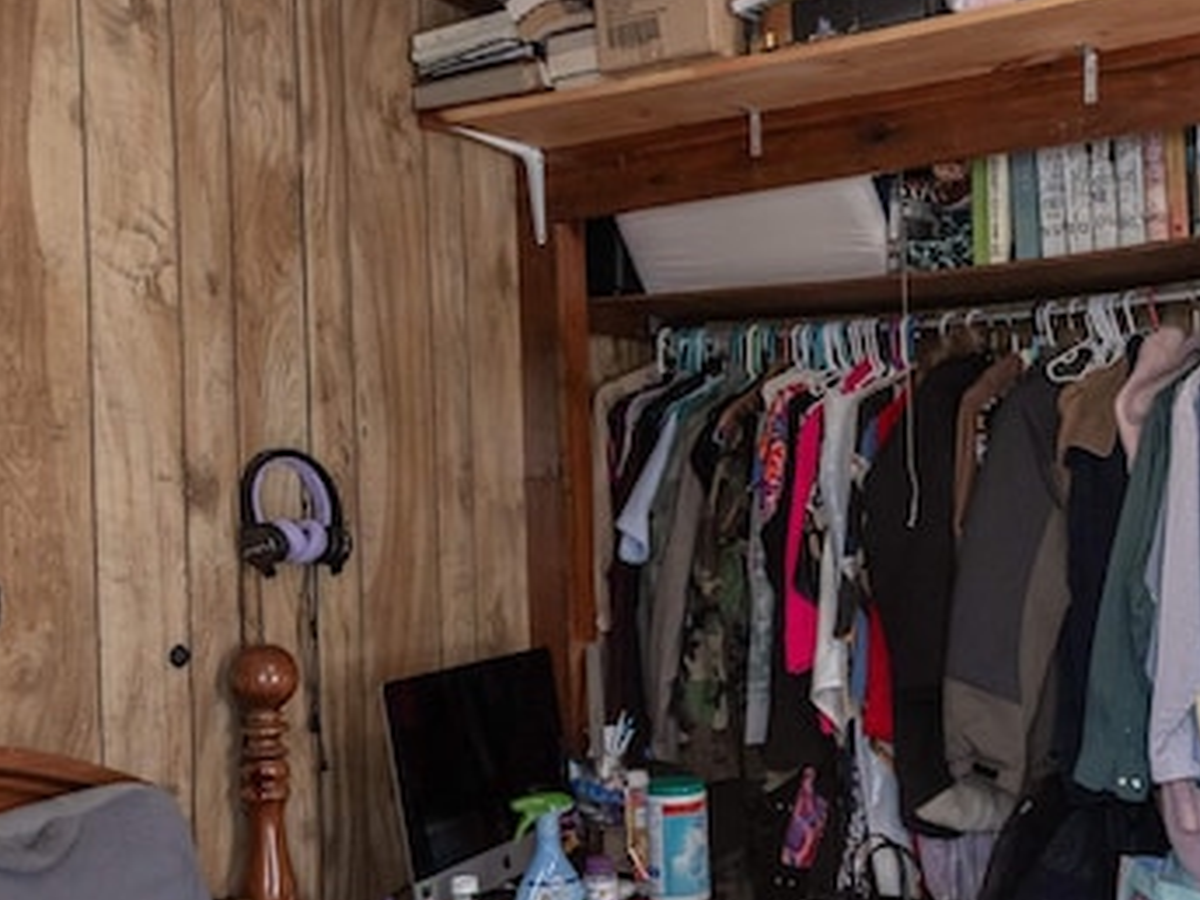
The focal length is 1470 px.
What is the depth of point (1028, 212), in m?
2.732
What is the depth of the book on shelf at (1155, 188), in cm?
259.5
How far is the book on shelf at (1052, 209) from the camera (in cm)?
269.1
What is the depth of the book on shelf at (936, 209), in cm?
282.8
